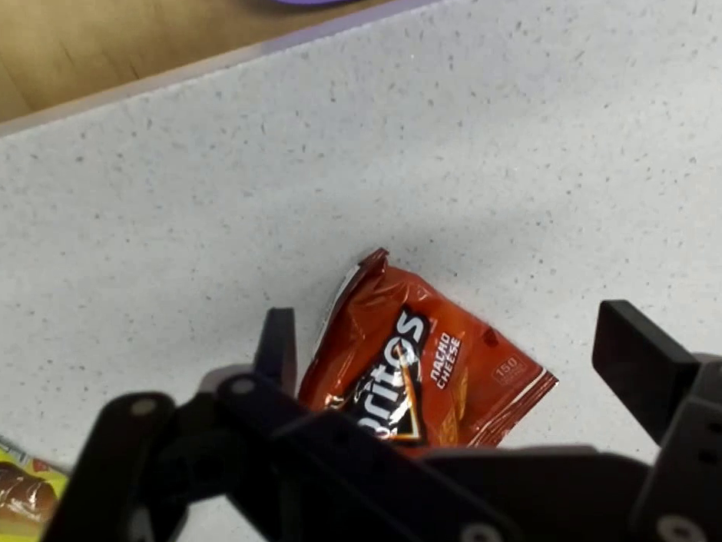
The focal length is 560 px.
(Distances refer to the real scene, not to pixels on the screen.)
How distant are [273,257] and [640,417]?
180 mm

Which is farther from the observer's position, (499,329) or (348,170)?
(499,329)

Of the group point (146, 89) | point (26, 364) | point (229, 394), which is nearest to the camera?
point (229, 394)

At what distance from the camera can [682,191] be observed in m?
0.294

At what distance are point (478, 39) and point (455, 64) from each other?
0.013 m

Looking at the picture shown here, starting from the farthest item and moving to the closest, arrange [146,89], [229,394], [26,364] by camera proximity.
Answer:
[26,364], [146,89], [229,394]

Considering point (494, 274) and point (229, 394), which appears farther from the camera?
point (494, 274)

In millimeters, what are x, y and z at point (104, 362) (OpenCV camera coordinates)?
(-135, 48, 291)

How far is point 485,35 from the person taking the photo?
0.237 metres

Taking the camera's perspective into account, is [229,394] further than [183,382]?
No

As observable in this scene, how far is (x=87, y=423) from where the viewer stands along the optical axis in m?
0.309

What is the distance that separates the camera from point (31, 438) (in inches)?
12.13

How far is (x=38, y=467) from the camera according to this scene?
0.309 metres

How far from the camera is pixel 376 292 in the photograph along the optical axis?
0.284 meters

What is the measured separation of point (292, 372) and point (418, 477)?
2.73 inches

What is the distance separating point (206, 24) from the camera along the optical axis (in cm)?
35.2

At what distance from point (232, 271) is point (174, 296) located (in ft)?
0.105

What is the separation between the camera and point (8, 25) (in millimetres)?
336

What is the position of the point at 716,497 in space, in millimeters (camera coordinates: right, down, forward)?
(48, 31, 78)

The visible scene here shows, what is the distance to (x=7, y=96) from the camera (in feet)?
1.040

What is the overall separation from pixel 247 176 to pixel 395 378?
0.124 meters

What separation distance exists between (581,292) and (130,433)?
27.5 centimetres

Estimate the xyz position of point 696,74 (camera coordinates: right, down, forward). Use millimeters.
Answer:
(151, -89, 260)
